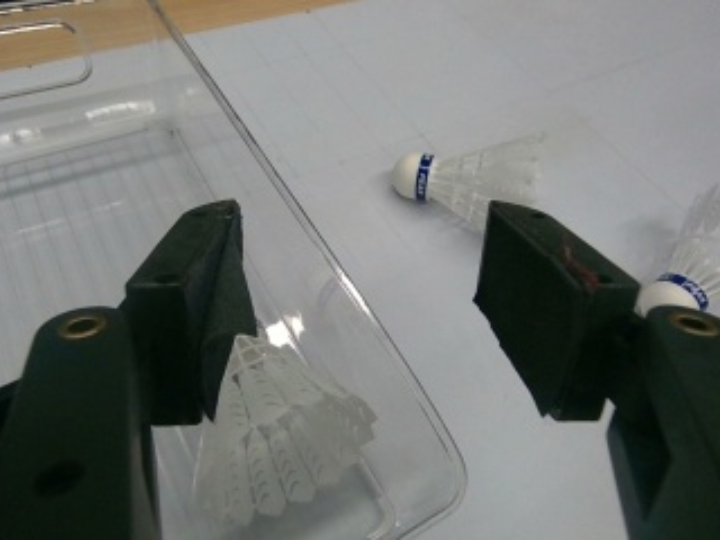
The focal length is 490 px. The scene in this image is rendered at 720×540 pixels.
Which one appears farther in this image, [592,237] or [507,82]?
[507,82]

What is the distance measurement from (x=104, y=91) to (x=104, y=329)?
276mm

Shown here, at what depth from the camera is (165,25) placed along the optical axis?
21.4 centimetres

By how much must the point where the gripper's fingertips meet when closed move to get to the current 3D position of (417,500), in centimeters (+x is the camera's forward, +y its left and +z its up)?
(8.6, -2.3, -9.6)

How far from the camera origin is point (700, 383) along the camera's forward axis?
6.6 centimetres

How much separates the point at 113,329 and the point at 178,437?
0.136 m

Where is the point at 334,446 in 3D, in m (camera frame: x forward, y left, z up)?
(0.161, 0.009, -0.058)

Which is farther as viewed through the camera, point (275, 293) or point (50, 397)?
point (275, 293)

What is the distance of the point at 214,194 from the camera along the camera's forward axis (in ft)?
0.854

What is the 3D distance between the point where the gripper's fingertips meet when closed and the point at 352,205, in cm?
16.8

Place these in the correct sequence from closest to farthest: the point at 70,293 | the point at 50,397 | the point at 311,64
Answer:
the point at 50,397 → the point at 70,293 → the point at 311,64

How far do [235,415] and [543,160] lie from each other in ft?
0.864

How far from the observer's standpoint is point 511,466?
0.680 ft

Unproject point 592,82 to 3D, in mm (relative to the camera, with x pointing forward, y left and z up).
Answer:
(384, -180, 146)

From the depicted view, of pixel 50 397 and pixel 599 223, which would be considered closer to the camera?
pixel 50 397

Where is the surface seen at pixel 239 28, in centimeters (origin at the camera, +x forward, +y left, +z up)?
(35.1, 8.8, 17.6)

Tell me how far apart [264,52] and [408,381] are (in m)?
0.282

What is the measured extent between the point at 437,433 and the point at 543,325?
54 mm

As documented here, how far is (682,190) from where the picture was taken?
0.329 m

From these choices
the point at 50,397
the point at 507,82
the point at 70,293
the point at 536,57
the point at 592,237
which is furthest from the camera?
the point at 536,57

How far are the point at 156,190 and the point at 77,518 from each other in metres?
0.236

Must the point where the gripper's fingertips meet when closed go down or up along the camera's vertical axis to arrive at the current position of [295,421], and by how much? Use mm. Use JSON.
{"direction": "down", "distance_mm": 49}

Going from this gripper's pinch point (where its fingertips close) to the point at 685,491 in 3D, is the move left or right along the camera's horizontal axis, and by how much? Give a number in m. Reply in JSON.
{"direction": "right", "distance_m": 0.039}

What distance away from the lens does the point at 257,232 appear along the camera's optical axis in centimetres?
25.2

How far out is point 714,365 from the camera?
6.9 cm

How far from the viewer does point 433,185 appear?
0.264m

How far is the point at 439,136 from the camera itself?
31.8cm
